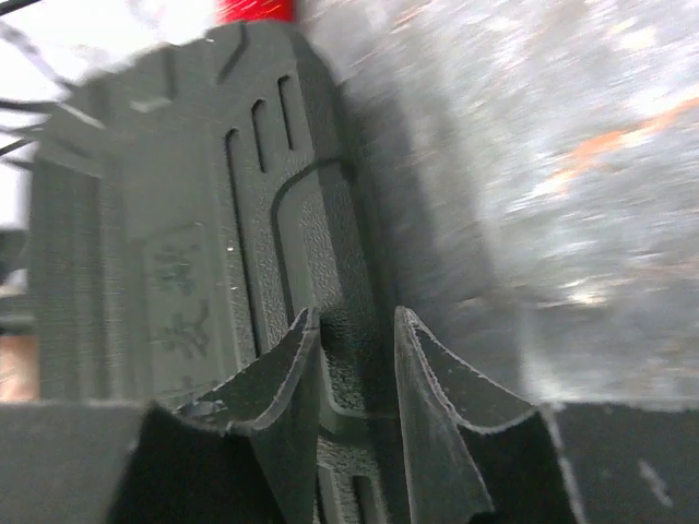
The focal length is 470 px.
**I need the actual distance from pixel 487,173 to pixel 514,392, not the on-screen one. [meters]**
I'd say 0.076 m.

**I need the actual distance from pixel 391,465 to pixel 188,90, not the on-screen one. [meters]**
I'd say 0.166 m.

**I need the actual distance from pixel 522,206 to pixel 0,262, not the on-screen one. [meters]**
I'd say 0.332 m.

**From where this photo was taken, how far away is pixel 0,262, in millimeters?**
Depth: 318 mm.

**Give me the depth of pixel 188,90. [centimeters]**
Maybe 19.9 cm.

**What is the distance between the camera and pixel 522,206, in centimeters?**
Roughly 15.3 cm from the viewpoint.

